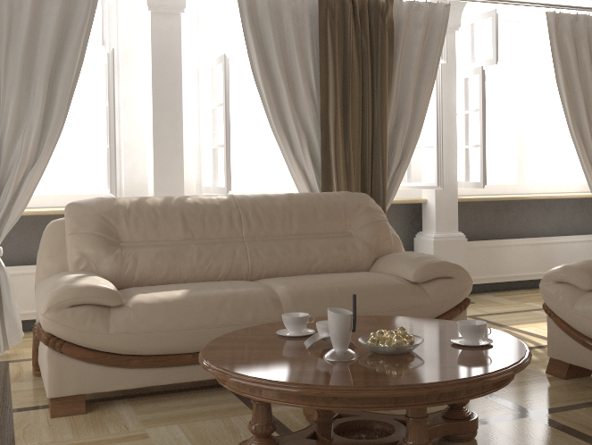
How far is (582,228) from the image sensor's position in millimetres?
6920

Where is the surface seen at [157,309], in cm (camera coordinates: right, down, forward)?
(-60, 38, 352)

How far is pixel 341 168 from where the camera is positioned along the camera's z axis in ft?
16.9

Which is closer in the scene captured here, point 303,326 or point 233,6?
point 303,326

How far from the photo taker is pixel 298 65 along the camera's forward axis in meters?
5.12

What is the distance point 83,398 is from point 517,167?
4532mm

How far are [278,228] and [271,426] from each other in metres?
1.76

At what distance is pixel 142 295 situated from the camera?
3603mm

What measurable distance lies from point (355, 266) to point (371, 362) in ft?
6.07

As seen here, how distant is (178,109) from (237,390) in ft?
9.94

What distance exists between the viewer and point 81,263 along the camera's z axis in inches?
154

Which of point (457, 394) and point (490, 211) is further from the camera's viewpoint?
point (490, 211)

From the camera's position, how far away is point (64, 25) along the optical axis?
15.3 feet

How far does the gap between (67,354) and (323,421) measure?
1159 mm

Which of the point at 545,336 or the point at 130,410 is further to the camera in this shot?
the point at 545,336

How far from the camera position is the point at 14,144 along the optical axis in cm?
461

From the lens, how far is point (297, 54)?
511 centimetres

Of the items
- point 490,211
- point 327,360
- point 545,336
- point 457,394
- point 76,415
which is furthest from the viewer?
point 490,211

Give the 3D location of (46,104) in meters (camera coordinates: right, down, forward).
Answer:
(-1.45, -0.69, 4.66)

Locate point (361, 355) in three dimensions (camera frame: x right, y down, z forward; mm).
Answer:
(220, 445, 2677)

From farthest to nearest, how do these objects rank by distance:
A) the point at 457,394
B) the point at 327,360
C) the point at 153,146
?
the point at 153,146 > the point at 327,360 > the point at 457,394

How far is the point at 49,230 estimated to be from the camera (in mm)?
4138

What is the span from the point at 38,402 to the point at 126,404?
41 cm
